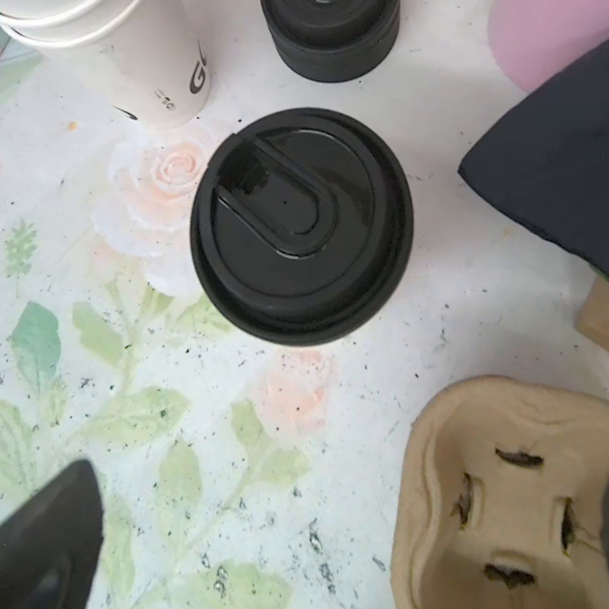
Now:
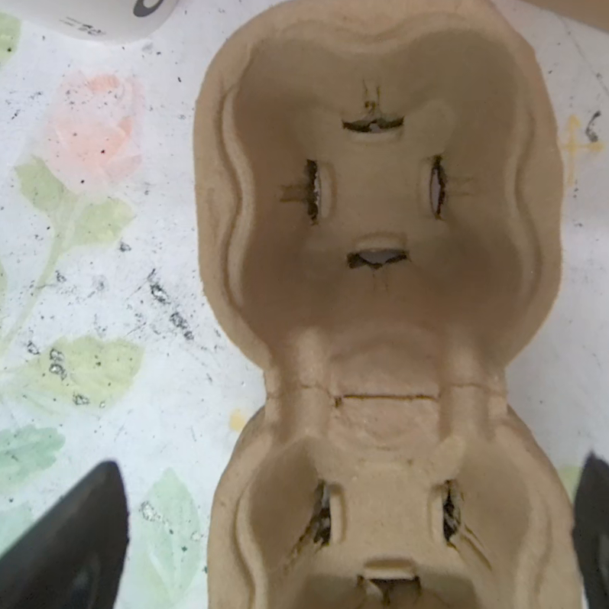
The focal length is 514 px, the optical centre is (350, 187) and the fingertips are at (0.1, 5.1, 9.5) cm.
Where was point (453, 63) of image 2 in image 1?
[594, 442]
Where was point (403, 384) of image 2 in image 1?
out of view
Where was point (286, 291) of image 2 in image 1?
[442, 593]
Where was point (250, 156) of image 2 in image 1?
[440, 481]
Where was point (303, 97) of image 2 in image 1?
[470, 425]
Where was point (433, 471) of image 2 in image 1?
out of view
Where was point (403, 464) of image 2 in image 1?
out of view
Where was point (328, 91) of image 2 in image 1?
[493, 431]
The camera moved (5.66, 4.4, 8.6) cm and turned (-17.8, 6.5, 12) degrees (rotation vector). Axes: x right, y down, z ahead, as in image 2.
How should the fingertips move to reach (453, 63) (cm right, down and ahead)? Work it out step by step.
Match in image 1: (594, 442)
Lens distortion: small, but non-square pixels can throw off triangulation
Depth ≈ 16.0 cm
Right of the camera ≈ 3.2 cm
Down from the camera ≈ -3.6 cm
From the fingertips = (right, down, depth) - fingertips = (3.2, -3.6, 16.0) - (0.1, 5.1, 9.5) = (3.1, -8.7, 6.5) cm
Is that point where the fingertips would close? no
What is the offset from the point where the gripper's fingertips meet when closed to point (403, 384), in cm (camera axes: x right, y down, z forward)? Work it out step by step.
Match in image 1: out of view, so can't triangulate
Depth ≈ 15.0 cm
Right of the camera ≈ 1.5 cm
Down from the camera ≈ 5.3 cm
From the fingertips = (right, down, depth) - fingertips = (1.5, 5.3, 15.0) - (0.1, 5.1, 9.5) = (1.4, 0.2, 5.5) cm
Is that point where the fingertips would close? no
